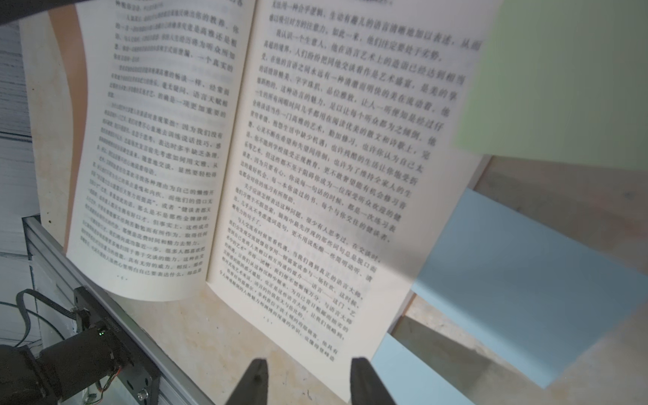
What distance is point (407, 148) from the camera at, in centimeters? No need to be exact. 12 centimeters.
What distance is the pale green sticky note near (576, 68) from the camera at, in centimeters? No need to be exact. 10 centimeters.
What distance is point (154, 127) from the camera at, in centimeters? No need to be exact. 15 centimeters.
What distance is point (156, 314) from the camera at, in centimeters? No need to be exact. 27 centimeters.
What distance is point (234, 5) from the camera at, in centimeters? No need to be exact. 14 centimeters.
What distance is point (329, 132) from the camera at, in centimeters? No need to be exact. 14 centimeters.
